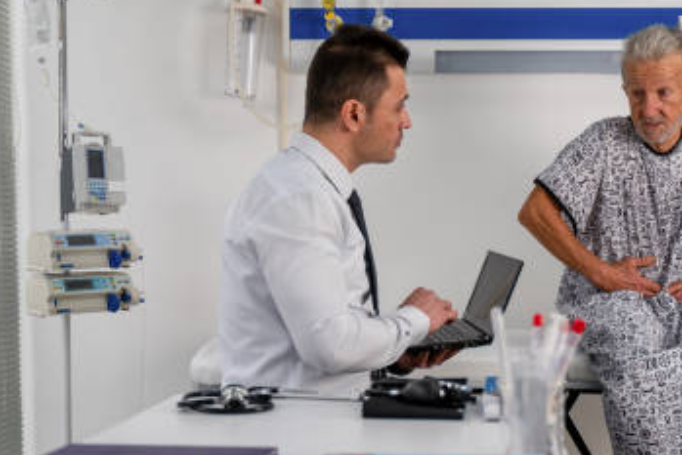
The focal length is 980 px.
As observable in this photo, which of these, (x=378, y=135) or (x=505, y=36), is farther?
(x=505, y=36)

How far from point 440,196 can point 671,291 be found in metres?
0.98

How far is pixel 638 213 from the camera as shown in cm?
248

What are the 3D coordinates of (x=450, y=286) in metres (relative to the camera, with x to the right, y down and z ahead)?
(0.36, 0.19, 3.22)

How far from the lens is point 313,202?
1677mm

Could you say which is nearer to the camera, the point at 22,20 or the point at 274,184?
the point at 274,184

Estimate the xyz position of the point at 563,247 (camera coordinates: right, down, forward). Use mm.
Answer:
(579, 50, 2506)

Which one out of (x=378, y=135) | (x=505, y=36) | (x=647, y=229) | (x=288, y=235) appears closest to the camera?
(x=288, y=235)

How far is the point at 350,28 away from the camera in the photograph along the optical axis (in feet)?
6.54

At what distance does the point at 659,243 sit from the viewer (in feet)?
8.12

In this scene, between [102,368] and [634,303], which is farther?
[102,368]

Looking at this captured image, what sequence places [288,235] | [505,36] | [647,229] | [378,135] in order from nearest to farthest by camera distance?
[288,235] < [378,135] < [647,229] < [505,36]

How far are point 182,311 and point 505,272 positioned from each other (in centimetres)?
148

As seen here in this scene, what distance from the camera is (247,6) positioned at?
10.4ft

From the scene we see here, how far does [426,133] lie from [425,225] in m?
0.30

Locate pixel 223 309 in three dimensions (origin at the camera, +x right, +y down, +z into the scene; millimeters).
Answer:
(-220, 156, 1859)

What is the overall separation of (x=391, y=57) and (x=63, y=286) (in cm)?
123

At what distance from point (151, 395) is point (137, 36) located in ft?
3.94

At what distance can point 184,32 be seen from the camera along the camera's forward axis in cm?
332

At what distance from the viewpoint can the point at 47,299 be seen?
2690 mm

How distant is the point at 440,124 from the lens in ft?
10.6

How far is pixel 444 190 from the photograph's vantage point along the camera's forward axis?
322cm

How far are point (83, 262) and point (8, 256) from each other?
0.62m
